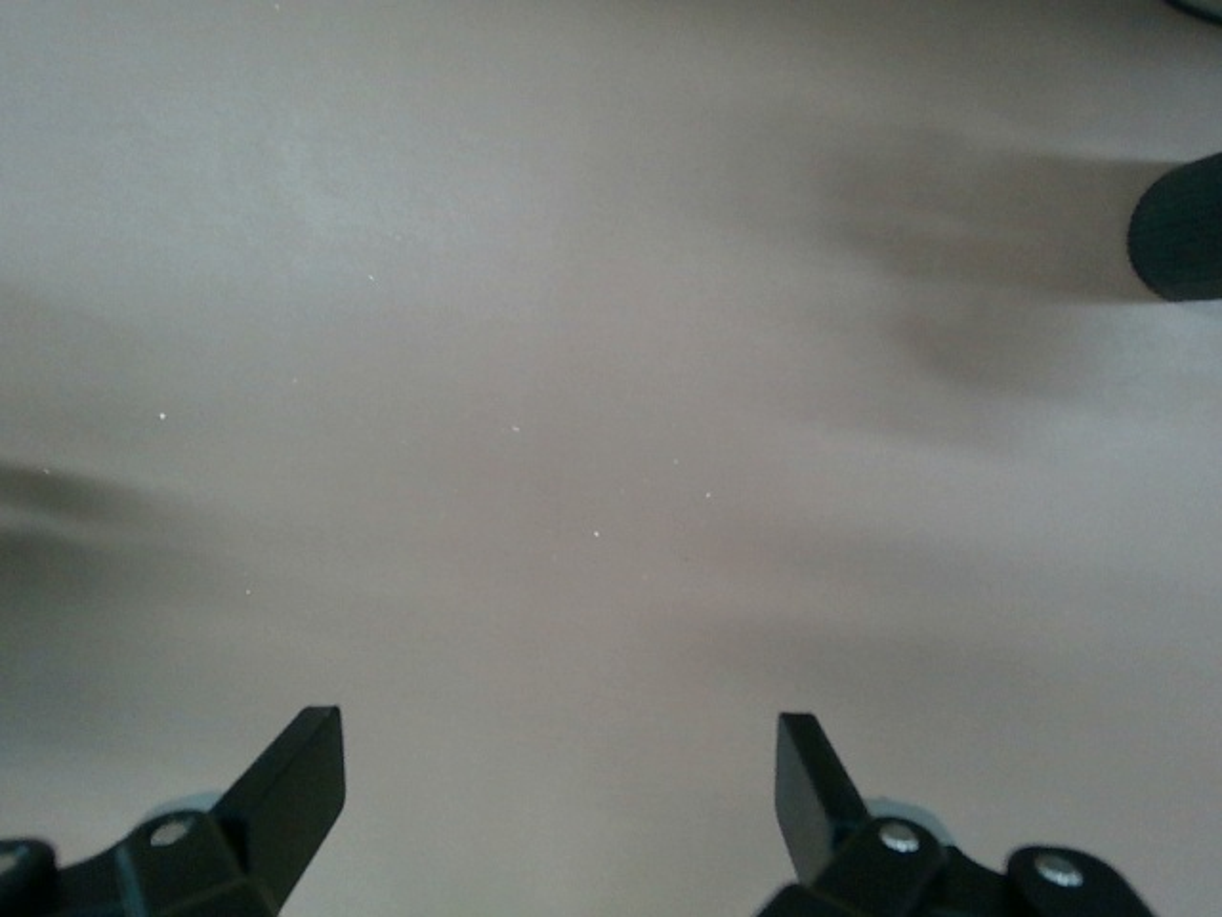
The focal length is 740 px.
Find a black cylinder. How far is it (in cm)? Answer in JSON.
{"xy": [1177, 218], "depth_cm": 45.9}
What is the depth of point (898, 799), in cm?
58.8
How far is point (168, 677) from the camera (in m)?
0.58
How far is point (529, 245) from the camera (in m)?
0.52
